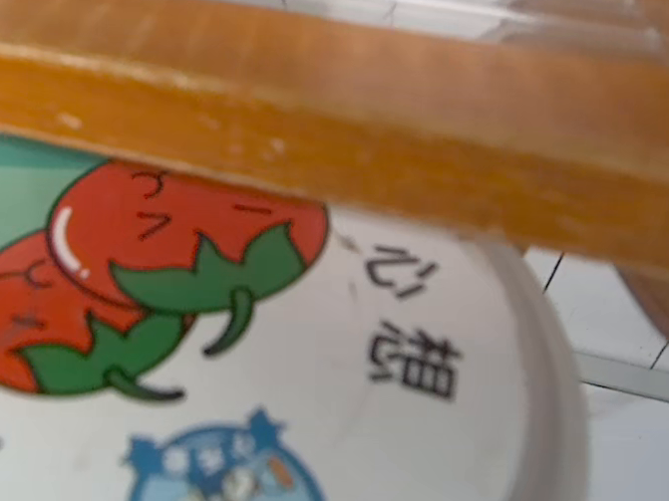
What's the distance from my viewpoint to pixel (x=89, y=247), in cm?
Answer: 7.1 centimeters
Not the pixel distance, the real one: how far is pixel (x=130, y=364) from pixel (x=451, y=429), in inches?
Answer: 1.1 inches
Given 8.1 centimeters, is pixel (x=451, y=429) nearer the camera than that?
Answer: yes
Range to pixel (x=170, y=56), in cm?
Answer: 5.6 centimeters
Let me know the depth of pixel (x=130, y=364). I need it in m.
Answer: 0.062 meters
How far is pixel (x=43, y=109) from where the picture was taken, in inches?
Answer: 2.2 inches
